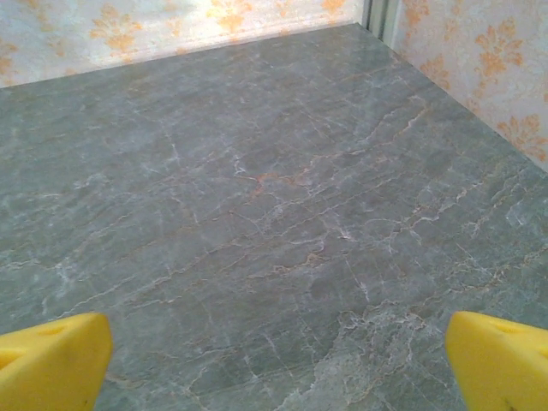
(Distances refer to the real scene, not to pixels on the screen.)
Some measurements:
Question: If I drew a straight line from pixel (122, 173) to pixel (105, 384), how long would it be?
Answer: ~0.166 m

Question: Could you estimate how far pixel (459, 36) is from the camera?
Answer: ~0.361 m

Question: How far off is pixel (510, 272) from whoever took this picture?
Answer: ~0.199 m

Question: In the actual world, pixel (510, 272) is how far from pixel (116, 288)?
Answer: ~0.241 m

